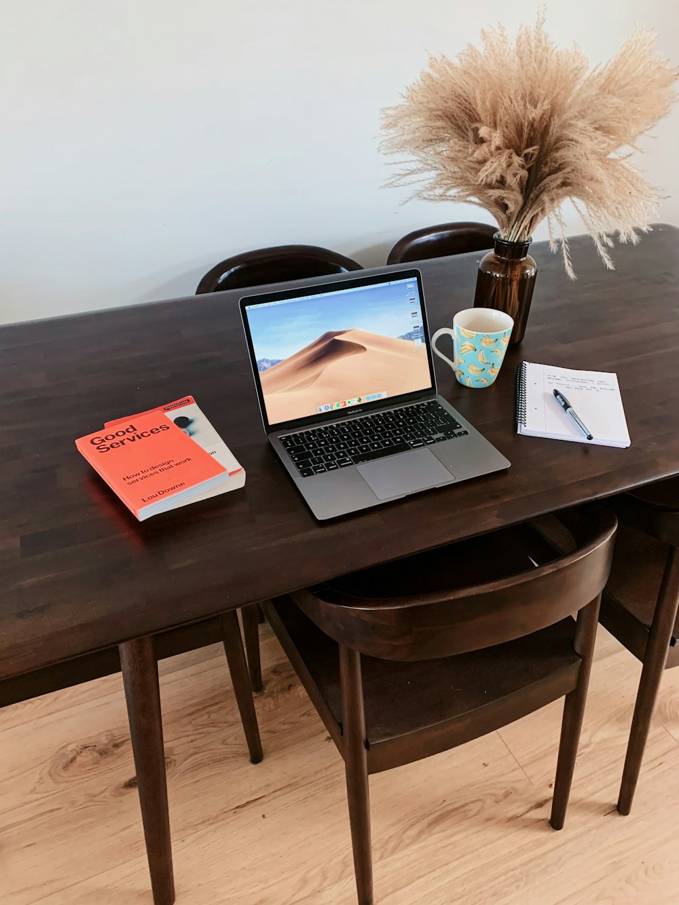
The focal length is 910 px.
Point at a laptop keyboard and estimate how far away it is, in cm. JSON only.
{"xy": [369, 437], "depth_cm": 138.6}
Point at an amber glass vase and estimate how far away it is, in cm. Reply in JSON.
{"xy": [507, 282], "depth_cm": 157.3}
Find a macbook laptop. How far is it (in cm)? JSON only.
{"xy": [358, 393], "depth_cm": 142.9}
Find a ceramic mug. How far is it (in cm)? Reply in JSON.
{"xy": [477, 345], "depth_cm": 147.6}
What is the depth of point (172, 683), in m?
1.878
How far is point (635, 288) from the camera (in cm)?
185.5
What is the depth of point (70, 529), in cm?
123.8
